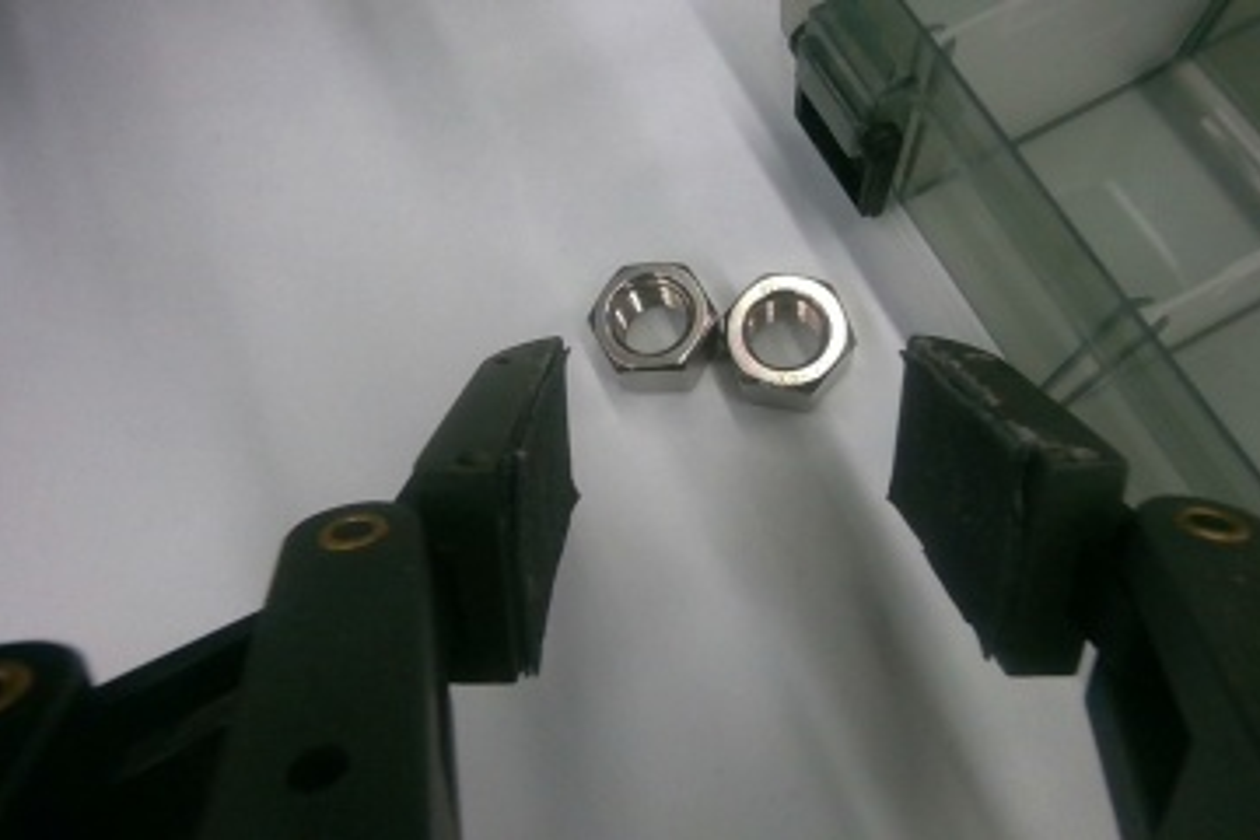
Tell me the width of the nut at (789,330) in the real world. (in inches)
0.8
Distance of the nut at (789,330) from the lens? (in inches)
5.5
